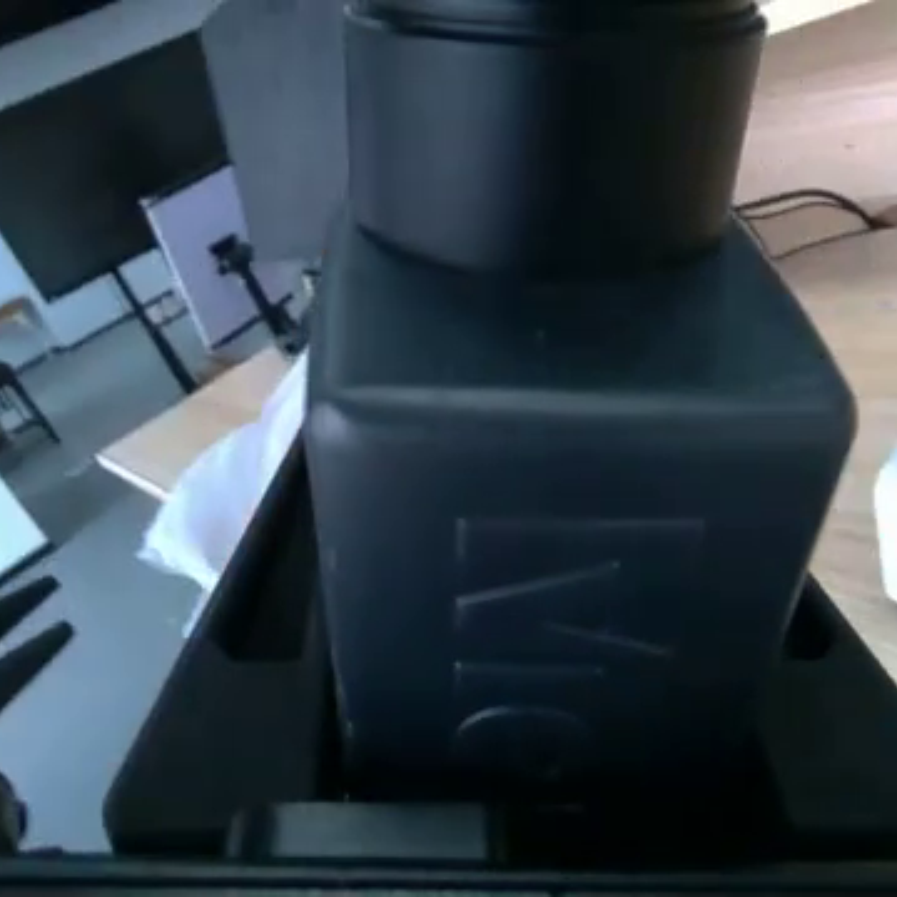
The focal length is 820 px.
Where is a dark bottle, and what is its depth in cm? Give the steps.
Location: (581, 412)
Edge pixels: (310, 398), (850, 398)
Size in the image = 850 - 310 = 540 px
True size ≈ 3.6 cm
Depth = focal length * true size / size in the image = 820 * 3.6 / 540 = 5.5 cm
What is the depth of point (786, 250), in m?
0.62
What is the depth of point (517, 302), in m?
0.06
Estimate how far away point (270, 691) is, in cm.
7.6
